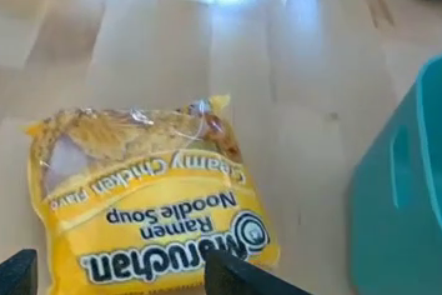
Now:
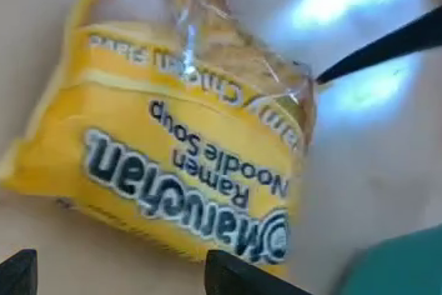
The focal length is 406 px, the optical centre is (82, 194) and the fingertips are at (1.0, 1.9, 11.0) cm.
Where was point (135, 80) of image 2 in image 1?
[90, 210]
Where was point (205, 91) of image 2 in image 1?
[139, 178]
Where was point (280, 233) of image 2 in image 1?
[249, 227]
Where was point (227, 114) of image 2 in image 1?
[162, 180]
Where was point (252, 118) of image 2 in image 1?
[180, 170]
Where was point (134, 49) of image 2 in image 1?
[77, 193]
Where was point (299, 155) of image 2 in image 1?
[228, 168]
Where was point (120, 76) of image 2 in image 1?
[79, 215]
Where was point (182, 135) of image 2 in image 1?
[140, 216]
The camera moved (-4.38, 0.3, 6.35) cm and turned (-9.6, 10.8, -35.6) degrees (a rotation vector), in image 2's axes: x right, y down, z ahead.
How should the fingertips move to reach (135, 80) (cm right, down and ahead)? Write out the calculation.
Same point in image 1: (90, 210)
Lens distortion: small
With the camera's turn undone = (90, 210) rotated by (9.6, -10.8, 35.6) degrees = (27, 124)
Shift in x = 27 - 135 = -108 px
Pixels from centre = 27 - 82 = -55 px
Depth = (focal length × move right - pixels from centre × move ahead) / shift = (406 × (-4.38) - (-55) × 6.35) / (-108) = (-1778.28 - (-349.25)) / (-108) = -1429.03 / (-108) = 13.2 cm
Right of the camera = (x - centre x) × depth / focal length = (135 - 82) × 13.2 / 406 = 1.7 cm
Down from the camera = (y - centre y) × depth / focal length = (80 - 194) × 13.2 / 406 = -3.7 cm
From the fingertips = (right, down, depth) - fingertips = (1.7, -3.7, 13.2) - (1.0, 1.9, 11.0) = (0.7, -5.6, 2.2) cm
Between the fingers? no
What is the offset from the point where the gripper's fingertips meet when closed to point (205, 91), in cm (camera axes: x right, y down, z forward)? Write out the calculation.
Same point in image 1: (139, 178)
Lens distortion: small
With the camera's turn undone = (139, 178) rotated by (9.6, -10.8, 35.6) degrees = (86, 127)
Shift in x = 86 - 205 = -119 px
Pixels from centre = 86 - 82 = 4 px
Depth = (focal length × move right - pixels from centre × move ahead) / shift = (406 × (-4.38) - 4 × 6.35) / (-119) = (-1778.28 - 25.4) / (-119) = -1803.68 / (-119) = 15.2 cm
Right of the camera = (x - centre x) × depth / focal length = (205 - 82) × 15.2 / 406 = 4.6 cm
Down from the camera = (y - centre y) × depth / focal length = (91 - 194) × 15.2 / 406 = -3.9 cm
From the fingertips = (right, down, depth) - fingertips = (4.6, -3.9, 15.2) - (1.0, 1.9, 11.0) = (3.6, -5.8, 4.2) cm
Between the fingers? no
